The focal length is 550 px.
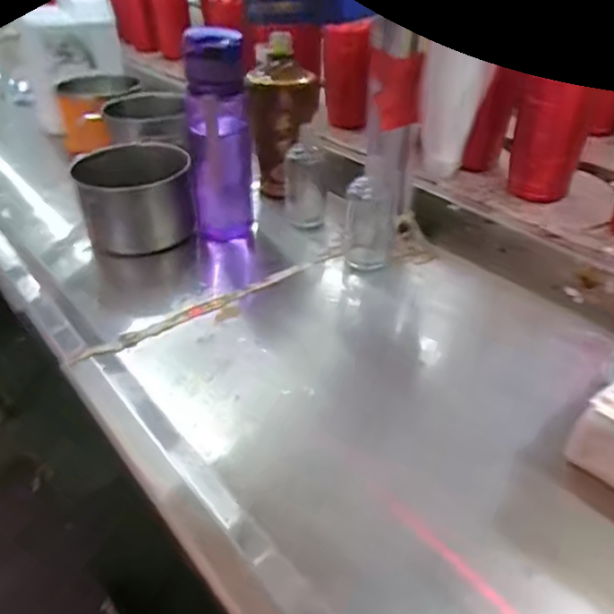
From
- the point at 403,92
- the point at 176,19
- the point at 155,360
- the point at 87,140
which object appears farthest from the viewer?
the point at 176,19

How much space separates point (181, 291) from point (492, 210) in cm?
38.6

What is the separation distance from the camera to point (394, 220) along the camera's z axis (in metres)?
0.636

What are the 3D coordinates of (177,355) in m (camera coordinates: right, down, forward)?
(-0.116, 0.044, 0.497)

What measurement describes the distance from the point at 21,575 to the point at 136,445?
0.550m

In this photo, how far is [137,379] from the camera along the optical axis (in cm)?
46.5

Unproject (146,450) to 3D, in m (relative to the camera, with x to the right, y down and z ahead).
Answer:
(-0.117, 0.105, 0.404)

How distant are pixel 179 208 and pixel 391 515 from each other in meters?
0.435

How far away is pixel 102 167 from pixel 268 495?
42.5 centimetres

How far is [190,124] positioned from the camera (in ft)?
1.966

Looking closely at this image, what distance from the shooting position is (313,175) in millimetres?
690

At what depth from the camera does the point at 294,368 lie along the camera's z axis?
63.0 centimetres

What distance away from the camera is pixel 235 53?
0.599 metres

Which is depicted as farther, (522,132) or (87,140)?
(87,140)

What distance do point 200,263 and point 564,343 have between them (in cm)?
43.4

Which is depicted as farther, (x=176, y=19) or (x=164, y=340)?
(x=176, y=19)

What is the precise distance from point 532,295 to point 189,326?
15.00 inches

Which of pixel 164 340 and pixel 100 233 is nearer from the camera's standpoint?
pixel 164 340

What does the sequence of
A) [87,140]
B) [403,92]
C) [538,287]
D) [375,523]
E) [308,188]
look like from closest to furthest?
1. [375,523]
2. [403,92]
3. [538,287]
4. [308,188]
5. [87,140]

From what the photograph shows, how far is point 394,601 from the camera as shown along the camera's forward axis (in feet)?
1.056

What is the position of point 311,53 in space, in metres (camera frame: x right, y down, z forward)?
(0.008, -0.415, 0.907)

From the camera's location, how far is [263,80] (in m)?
0.668

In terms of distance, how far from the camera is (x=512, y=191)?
709 millimetres
